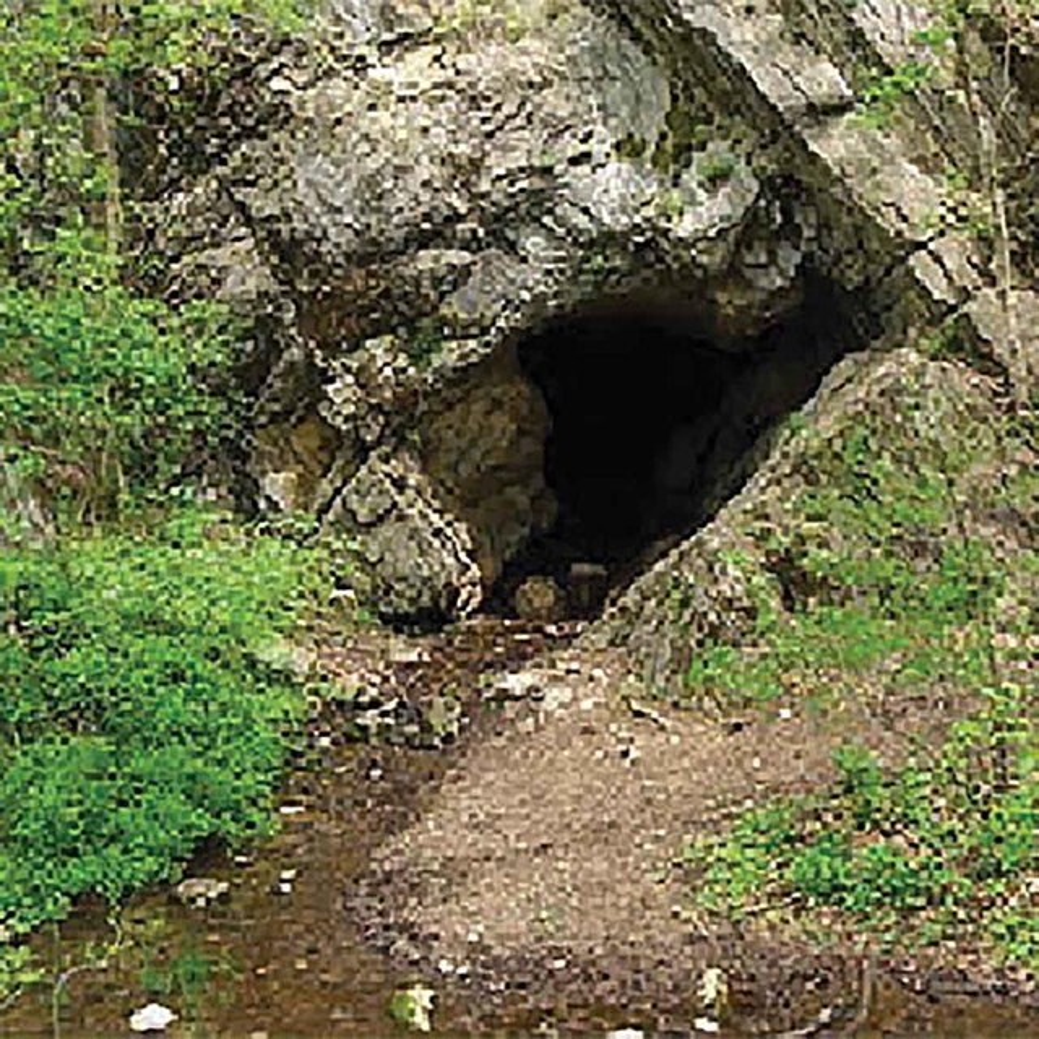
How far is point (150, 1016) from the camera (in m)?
6.49
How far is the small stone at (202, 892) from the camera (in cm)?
770.7
